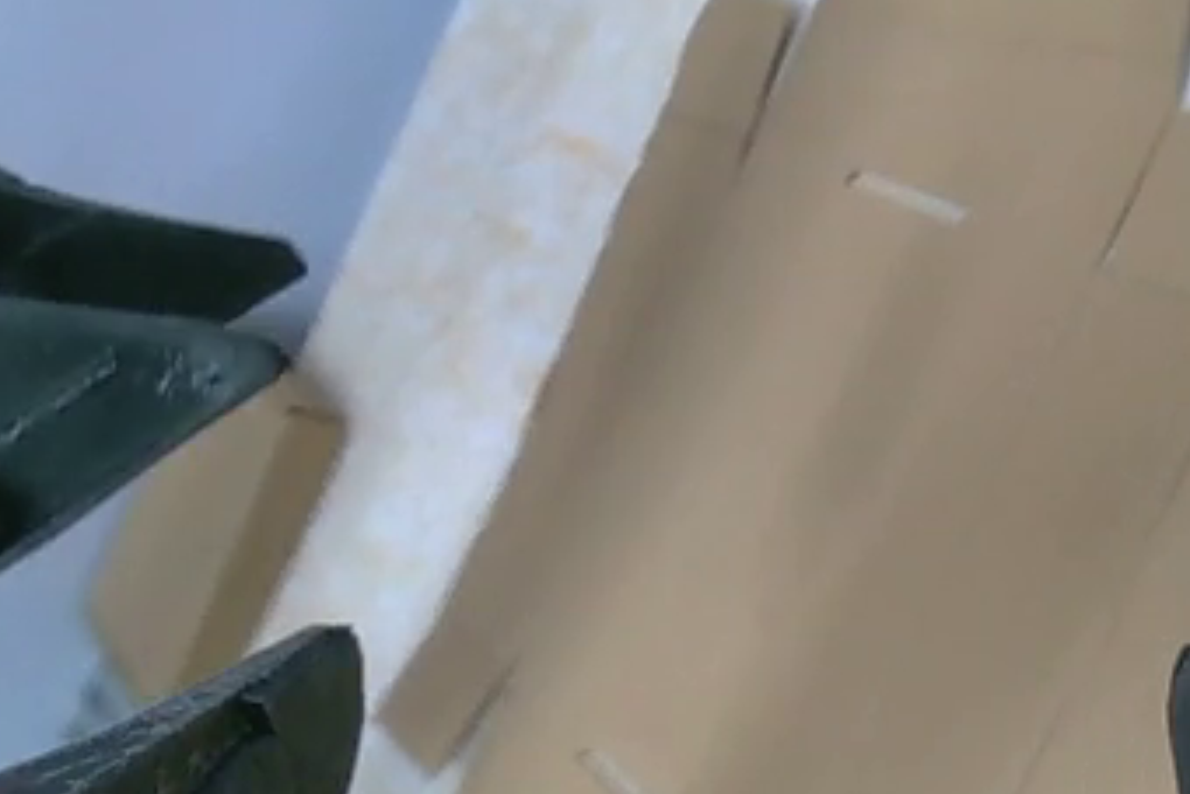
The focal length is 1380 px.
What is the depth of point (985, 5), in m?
0.50
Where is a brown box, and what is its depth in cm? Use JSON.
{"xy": [204, 543], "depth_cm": 73.9}
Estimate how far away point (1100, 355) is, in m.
0.45
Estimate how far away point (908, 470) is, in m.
0.49
